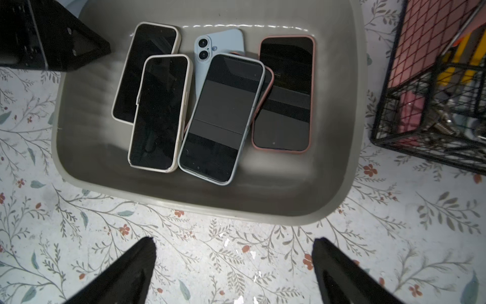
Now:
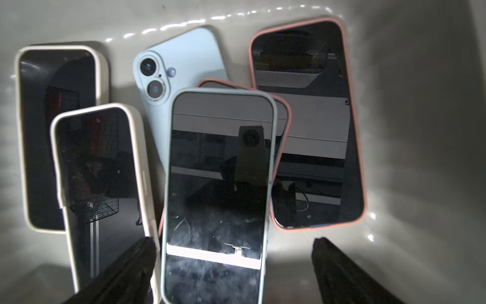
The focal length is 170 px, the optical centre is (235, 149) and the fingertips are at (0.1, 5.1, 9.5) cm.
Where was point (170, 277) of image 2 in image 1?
[185, 151]
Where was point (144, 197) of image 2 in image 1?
[183, 105]
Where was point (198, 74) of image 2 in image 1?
[229, 51]
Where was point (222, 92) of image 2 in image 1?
[238, 57]
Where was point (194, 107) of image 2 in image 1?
[222, 64]
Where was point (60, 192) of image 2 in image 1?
[139, 95]
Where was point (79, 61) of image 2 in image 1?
[168, 33]
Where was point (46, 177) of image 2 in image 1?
[131, 91]
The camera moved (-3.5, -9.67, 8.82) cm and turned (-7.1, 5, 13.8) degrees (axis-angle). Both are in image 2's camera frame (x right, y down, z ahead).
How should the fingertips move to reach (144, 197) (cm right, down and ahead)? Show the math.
In image 1: (183, 105)
Lens distortion: small, but non-square pixels can throw off triangulation
Estimated depth ~ 13.2 cm
Right of the camera ~ -7.1 cm
Down from the camera ~ 3.5 cm
Offset = (right, down, depth) - fingertips = (-7.1, 3.5, 13.2) - (0.1, 5.1, 9.5) = (-7.2, -1.6, 3.7) cm
Would closing now pinch that exact spot? no
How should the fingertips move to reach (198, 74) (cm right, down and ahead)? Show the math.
In image 1: (229, 51)
Lens distortion: small, but non-square pixels can throw off triangulation
Estimated depth ~ 13.8 cm
Right of the camera ~ -3.0 cm
Down from the camera ~ -5.6 cm
Offset = (right, down, depth) - fingertips = (-3.0, -5.6, 13.8) - (0.1, 5.1, 9.5) = (-3.1, -10.7, 4.3) cm
Would closing now pinch that exact spot? no
